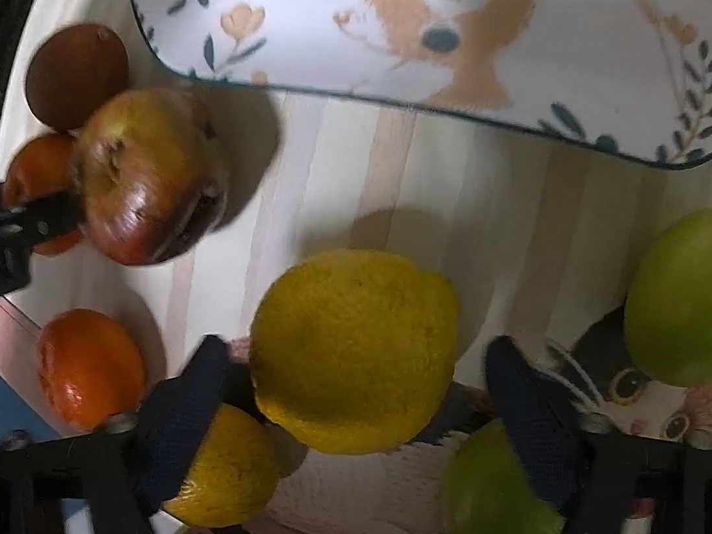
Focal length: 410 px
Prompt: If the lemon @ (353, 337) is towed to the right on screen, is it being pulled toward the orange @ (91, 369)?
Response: no

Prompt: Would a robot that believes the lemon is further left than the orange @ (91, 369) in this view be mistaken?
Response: yes

